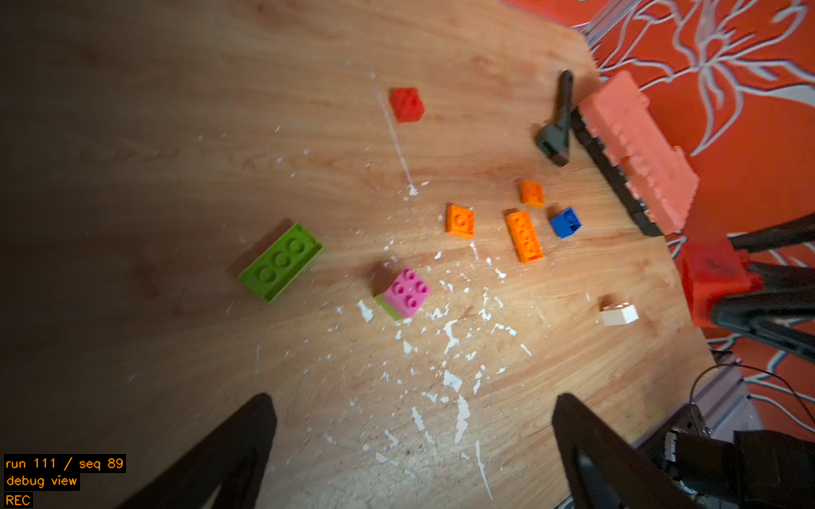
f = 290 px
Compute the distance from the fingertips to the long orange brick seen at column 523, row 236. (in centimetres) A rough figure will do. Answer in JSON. {"value_cm": 32}
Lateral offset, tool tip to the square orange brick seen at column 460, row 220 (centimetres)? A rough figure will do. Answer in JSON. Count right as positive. {"right_cm": 6}
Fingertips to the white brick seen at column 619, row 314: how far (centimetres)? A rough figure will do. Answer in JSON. {"value_cm": 42}
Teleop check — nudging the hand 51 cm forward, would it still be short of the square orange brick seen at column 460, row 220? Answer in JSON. {"value": false}
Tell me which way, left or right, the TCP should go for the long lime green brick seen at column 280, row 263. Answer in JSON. {"value": "left"}
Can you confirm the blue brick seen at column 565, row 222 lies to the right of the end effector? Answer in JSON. {"value": true}
